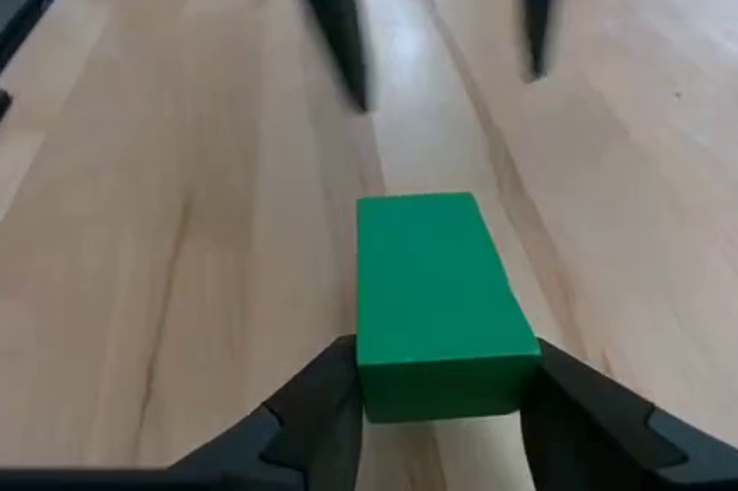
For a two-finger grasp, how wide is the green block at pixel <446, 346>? About 2.8 centimeters.
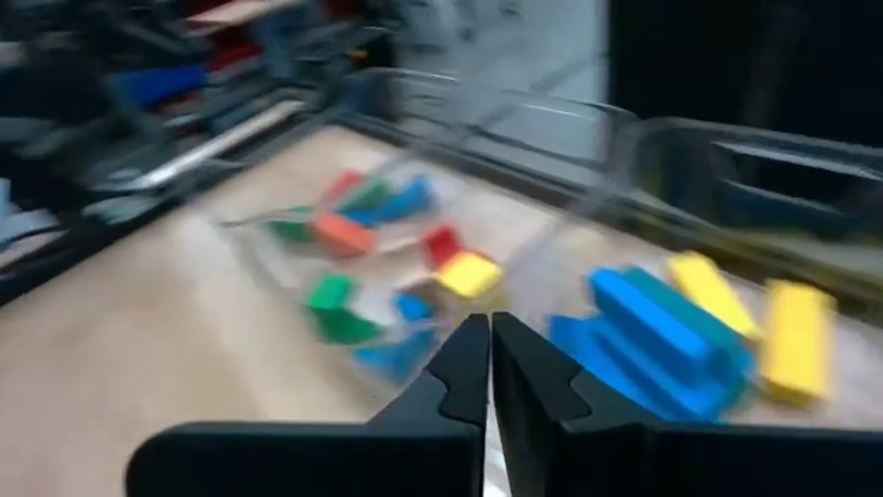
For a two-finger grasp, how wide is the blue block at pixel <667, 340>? About 2.4 centimeters.
